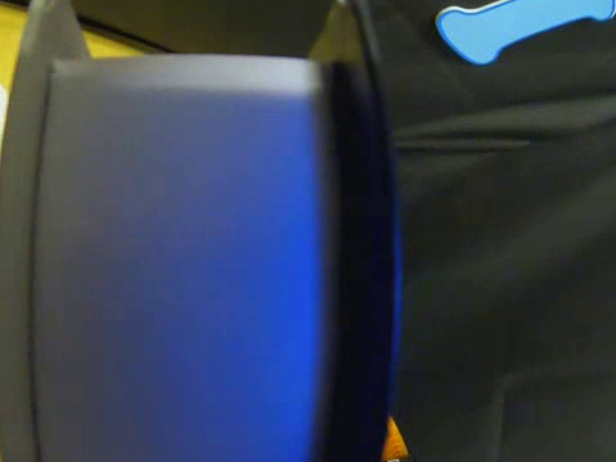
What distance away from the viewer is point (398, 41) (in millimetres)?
463

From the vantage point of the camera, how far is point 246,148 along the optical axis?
0.221ft

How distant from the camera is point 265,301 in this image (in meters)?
0.07

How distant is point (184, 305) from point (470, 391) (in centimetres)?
90.3

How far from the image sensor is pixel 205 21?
0.41m

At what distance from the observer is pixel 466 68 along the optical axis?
518 mm

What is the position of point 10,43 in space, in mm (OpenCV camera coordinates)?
(-314, -252, 329)

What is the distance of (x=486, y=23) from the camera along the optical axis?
40.5cm

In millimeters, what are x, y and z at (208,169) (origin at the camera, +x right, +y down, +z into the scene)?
(-16, -12, 65)

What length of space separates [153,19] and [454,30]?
0.36m

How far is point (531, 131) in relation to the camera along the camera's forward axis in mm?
712

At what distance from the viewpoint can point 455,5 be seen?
38.0 centimetres

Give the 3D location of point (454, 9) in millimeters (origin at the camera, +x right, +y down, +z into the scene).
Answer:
(186, -273, 383)

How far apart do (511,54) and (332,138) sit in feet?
1.81

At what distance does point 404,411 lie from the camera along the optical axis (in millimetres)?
869
